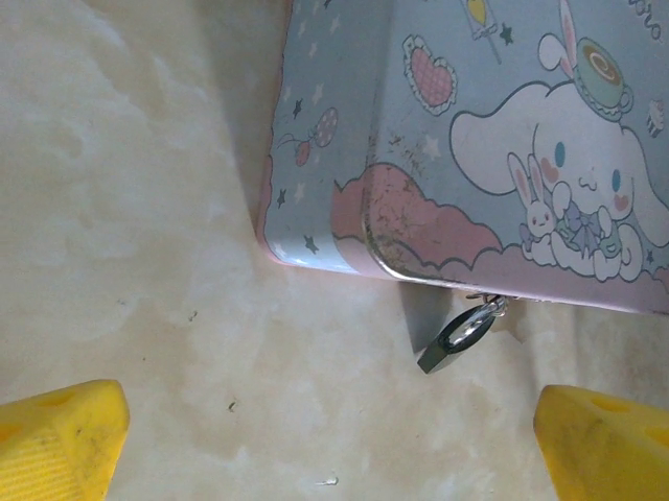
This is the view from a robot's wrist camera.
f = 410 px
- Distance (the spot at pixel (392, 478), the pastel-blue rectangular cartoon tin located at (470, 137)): 157 mm
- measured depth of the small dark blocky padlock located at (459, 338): 163 mm
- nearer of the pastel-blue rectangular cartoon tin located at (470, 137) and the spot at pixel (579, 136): the pastel-blue rectangular cartoon tin located at (470, 137)
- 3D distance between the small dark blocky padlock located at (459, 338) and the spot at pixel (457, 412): 67 mm
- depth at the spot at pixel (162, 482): 137 mm
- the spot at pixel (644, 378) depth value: 309 mm
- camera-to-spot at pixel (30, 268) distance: 120 mm
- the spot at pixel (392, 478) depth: 187 mm
